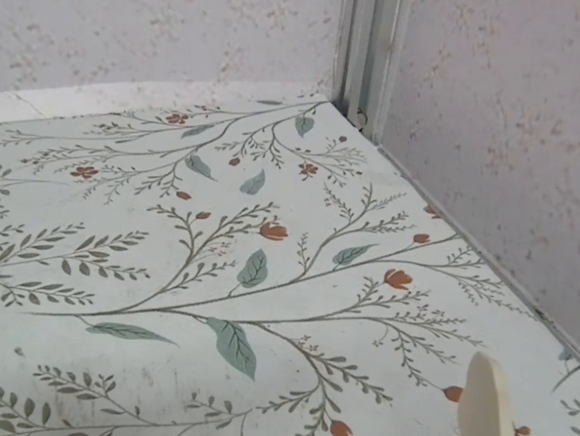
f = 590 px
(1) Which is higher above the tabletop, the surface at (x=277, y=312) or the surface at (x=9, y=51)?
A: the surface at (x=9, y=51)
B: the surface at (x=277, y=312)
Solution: A
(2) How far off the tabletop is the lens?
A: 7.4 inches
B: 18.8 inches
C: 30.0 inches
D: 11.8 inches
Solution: A
